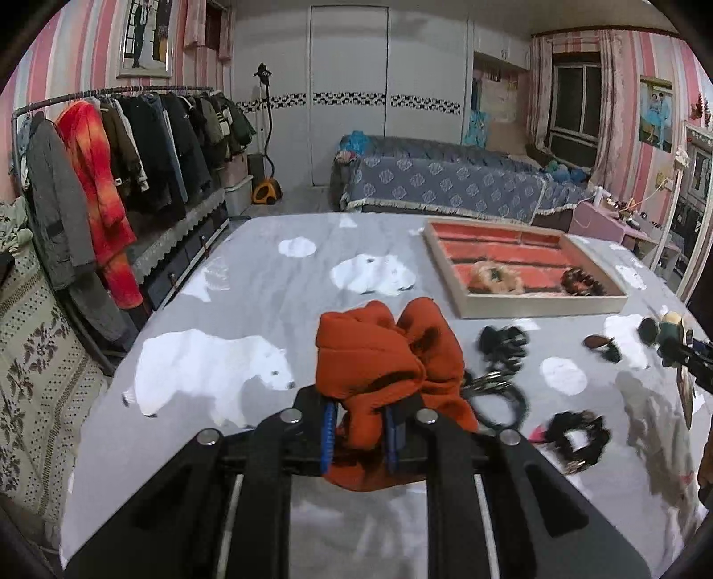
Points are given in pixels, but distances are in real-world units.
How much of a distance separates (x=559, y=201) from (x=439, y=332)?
2.08 m

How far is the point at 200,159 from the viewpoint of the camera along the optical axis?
4.505 ft

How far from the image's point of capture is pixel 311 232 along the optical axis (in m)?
0.47

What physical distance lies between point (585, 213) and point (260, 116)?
3.52 metres

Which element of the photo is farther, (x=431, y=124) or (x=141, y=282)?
(x=431, y=124)

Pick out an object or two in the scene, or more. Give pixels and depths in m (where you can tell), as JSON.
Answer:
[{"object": "clothes rack", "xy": [112, 178]}, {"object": "sofa", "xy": [446, 187], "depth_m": 1.455}, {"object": "orange scrunchie", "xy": [383, 356], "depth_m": 0.086}, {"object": "black scrunchie", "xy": [577, 434]}]

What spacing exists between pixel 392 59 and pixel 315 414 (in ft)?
12.04

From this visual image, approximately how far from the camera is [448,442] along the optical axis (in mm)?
62

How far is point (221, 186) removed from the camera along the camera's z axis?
2317 millimetres

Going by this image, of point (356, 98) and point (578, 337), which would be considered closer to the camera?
point (578, 337)

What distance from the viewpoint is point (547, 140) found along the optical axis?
8.313 ft

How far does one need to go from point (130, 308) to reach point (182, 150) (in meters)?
0.95

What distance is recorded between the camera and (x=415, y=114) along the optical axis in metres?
2.83

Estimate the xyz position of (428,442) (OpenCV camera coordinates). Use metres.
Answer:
(0.020, 0.042, 0.066)

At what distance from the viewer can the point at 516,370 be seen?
225 mm

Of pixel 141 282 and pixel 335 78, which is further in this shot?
pixel 335 78

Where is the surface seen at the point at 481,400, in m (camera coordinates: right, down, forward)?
(0.111, 0.096, 0.212)

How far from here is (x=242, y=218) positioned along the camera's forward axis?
8.240 feet
